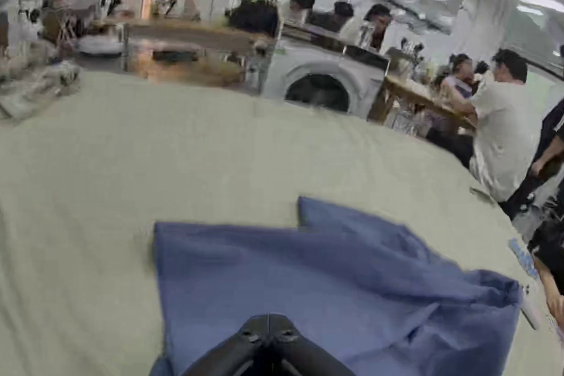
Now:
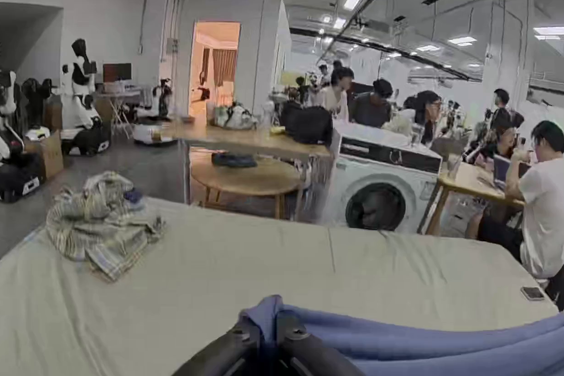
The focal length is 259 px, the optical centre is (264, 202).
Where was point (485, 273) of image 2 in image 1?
[430, 164]
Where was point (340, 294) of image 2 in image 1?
[258, 138]
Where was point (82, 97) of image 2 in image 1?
[29, 11]
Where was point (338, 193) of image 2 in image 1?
[278, 78]
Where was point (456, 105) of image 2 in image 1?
[420, 47]
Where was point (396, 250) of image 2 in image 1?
[331, 122]
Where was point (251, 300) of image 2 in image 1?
[153, 131]
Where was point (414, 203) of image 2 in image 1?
[358, 100]
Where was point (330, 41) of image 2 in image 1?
out of view
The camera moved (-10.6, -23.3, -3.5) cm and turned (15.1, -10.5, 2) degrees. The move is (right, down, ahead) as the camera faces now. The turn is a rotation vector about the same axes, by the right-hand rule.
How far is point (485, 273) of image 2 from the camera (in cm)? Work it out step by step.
Match in image 1: (430, 164)
Lens distortion: too large to triangulate
Estimated depth ≈ 73.6 cm
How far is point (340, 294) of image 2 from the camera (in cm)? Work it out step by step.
Match in image 1: (258, 138)
Lens distortion: too large to triangulate
Estimated depth ≈ 63.5 cm
